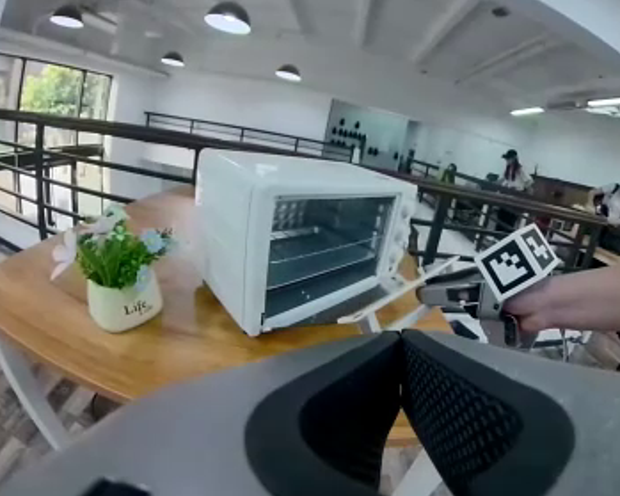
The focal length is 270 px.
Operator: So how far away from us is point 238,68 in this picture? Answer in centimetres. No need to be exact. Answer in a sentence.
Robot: The camera is separated from point 238,68 by 521 centimetres.
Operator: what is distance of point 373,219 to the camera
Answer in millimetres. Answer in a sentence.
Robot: The distance between the lens and point 373,219 is 643 millimetres.
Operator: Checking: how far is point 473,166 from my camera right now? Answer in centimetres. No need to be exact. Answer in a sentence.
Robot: Point 473,166 lies at roughly 529 centimetres from the camera.
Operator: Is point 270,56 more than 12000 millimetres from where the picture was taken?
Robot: no
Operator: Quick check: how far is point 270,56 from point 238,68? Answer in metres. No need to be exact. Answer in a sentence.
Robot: The segment joining point 270,56 and point 238,68 has a length of 0.75 metres.
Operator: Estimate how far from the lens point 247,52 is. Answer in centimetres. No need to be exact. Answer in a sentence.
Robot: Measured from the camera, point 247,52 is 504 centimetres away.
